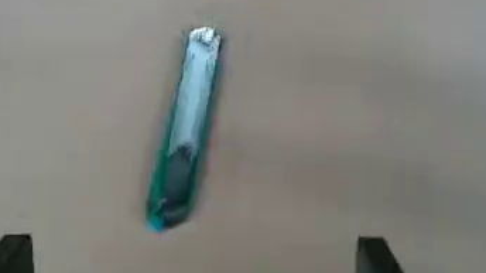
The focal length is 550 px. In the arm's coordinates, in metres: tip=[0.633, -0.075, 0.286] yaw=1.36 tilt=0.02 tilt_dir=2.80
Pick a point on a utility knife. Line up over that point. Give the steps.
Utility knife: pixel (182, 130)
Going straight down, the gripper lands at: (221, 92)
Error right in the image: about -0.031 m
Error up in the image: about -0.030 m
Image right, in the arm's axes = (cos(yaw), sin(yaw)) = (cos(1.36), sin(1.36)) = (0.209, 0.978)
Image up, in the arm's axes = (-sin(yaw), cos(yaw)) = (-0.978, 0.209)
Move = error right * image right + error up * image up = -0.031 * (0.209, 0.978) + (-0.030) * (-0.978, 0.209) = (0.023, -0.037) m
Goal = tip + move = (0.633, -0.075) + (0.023, -0.037) = (0.656, -0.112) m
Length of the move = sqrt(0.023^2 + (-0.037)^2) = 0.044 m
Lined up already (within 0.02 m)? 0.044 >= 0.02, so no
